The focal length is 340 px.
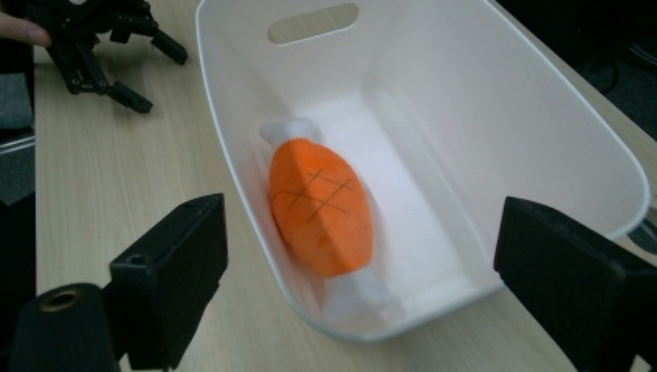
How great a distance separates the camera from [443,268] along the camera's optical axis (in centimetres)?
28.7

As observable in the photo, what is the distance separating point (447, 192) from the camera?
1.048 ft

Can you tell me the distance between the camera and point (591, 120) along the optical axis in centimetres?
18.9

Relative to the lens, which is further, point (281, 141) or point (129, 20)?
point (129, 20)

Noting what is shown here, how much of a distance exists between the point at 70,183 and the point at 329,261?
276 millimetres

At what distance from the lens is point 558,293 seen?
0.243ft

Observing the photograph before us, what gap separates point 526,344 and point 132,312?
29.4 cm

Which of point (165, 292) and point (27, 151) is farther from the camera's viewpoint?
point (27, 151)

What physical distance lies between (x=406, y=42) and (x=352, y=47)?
0.175 ft

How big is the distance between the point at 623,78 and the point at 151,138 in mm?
1832

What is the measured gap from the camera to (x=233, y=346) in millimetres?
262

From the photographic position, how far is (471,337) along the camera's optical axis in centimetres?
26.4

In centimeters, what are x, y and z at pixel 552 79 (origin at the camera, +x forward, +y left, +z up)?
(21.3, -14.3, 6.7)

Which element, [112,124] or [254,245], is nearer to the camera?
[254,245]

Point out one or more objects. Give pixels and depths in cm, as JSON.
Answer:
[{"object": "white tub", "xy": [433, 99], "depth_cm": 33.1}, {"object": "wooden table", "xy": [116, 163], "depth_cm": 34.6}, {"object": "orange toy", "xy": [323, 205], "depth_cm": 26.8}]

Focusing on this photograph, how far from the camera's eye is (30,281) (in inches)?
14.68

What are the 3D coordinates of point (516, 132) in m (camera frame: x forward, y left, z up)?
(0.252, -0.142, 0.040)

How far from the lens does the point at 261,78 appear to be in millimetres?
319
